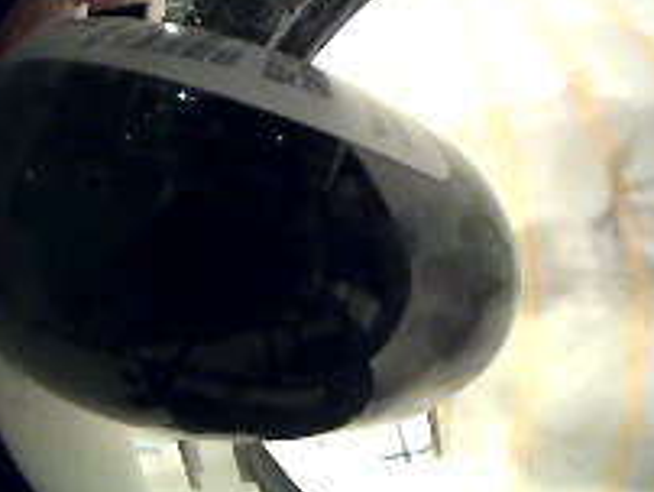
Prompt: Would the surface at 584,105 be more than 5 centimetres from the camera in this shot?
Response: Yes

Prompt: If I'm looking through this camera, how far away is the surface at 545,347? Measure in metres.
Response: About 0.096 metres

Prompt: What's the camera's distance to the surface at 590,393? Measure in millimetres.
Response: About 67 millimetres

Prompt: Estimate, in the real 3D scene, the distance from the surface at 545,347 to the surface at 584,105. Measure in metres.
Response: About 0.156 metres

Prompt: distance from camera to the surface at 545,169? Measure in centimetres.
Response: About 10.6 centimetres

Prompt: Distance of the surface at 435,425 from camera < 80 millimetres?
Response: No

